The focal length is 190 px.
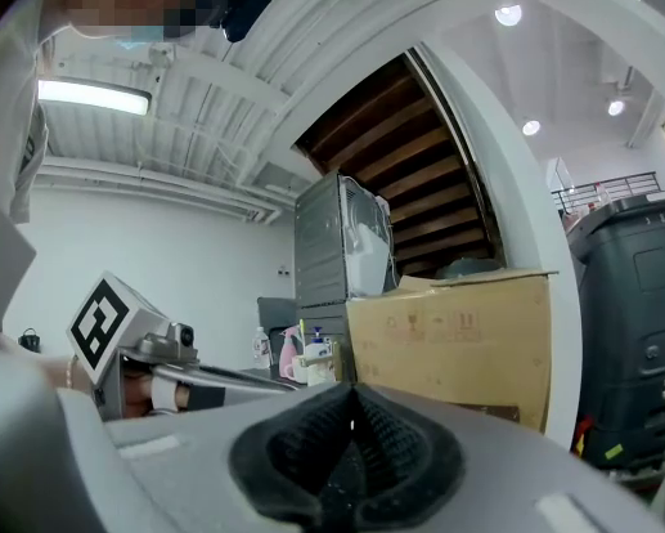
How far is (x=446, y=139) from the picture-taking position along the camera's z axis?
52.00 inches

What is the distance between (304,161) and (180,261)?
1.795 metres

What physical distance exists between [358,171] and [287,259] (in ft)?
5.520

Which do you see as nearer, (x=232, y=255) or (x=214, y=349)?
(x=214, y=349)

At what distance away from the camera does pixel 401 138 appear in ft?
5.038

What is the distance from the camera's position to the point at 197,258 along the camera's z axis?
2.157m

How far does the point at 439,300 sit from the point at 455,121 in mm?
2109

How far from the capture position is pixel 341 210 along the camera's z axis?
1121 millimetres

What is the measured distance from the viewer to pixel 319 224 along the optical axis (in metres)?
1.238

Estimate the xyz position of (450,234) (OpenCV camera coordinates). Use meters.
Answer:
(1.352, -0.389, 2.000)

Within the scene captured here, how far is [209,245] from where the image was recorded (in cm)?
229.1

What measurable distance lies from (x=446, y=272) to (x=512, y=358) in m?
1.062

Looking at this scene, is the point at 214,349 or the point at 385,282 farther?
the point at 214,349

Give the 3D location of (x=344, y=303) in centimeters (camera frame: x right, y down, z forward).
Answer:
(5.9, 19.0, 99.2)

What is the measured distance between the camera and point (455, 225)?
1835 mm

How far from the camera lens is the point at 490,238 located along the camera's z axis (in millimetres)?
1742

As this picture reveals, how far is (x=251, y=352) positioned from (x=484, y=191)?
3455 millimetres

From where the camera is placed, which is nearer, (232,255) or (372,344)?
(372,344)

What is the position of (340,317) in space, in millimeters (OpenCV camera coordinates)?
(39, 268, 1000)

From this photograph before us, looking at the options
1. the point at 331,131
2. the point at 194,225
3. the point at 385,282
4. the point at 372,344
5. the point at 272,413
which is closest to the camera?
the point at 272,413

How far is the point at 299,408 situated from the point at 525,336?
1.384 feet

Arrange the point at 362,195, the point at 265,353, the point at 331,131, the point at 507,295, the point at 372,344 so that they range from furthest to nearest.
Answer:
the point at 331,131
the point at 362,195
the point at 265,353
the point at 372,344
the point at 507,295

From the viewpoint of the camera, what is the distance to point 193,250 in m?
2.145
